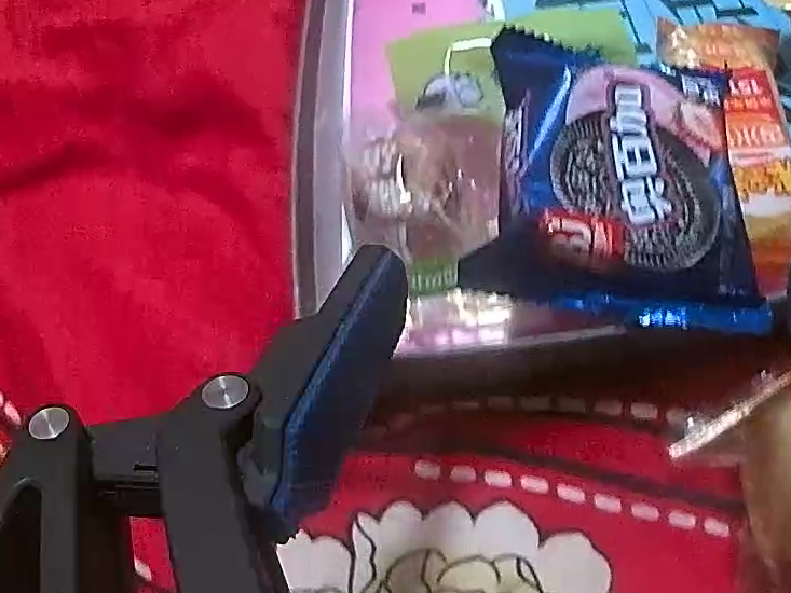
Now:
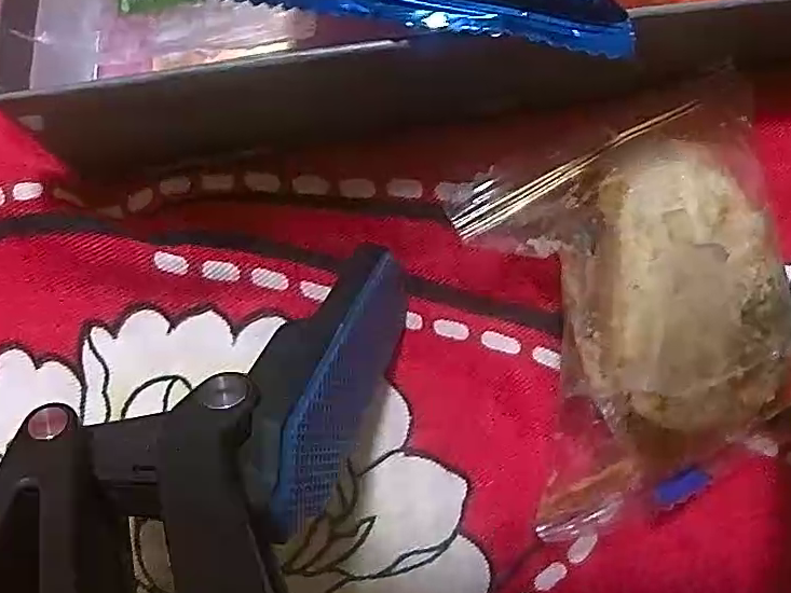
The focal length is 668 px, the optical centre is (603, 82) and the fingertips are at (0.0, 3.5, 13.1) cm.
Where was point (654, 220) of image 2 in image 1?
out of view
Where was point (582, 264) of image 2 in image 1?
[752, 470]
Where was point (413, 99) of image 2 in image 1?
[620, 356]
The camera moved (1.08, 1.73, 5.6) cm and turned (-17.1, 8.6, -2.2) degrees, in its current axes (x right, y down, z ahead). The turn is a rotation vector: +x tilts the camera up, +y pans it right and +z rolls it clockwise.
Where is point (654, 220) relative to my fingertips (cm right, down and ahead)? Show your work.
Same point in image 1: out of view, so can't triangulate
Estimated depth ≈ 10.8 cm
Right of the camera = (x − centre x) × depth / focal length = (654 − 603) × 10.8 / 668 = 0.8 cm
Down from the camera = (y − centre y) × depth / focal length = (220 − 82) × 10.8 / 668 = 2.2 cm
From the fingertips = (right, down, depth) − fingertips = (0.8, 2.2, 10.8) − (0.0, 3.5, 13.1) = (0.8, -1.3, -2.3) cm
Between the fingers? maybe
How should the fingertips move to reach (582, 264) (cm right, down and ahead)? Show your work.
Same point in image 1: (752, 470)
Lens distortion: too large to triangulate
Estimated depth ≈ 11.3 cm
Right of the camera = (x − centre x) × depth / focal length = (582 − 603) × 11.3 / 668 = -0.4 cm
Down from the camera = (y − centre y) × depth / focal length = (264 − 82) × 11.3 / 668 = 3.1 cm
From the fingertips = (right, down, depth) − fingertips = (-0.4, 3.1, 11.3) − (0.0, 3.5, 13.1) = (-0.4, -0.4, -1.8) cm
Between the fingers? yes
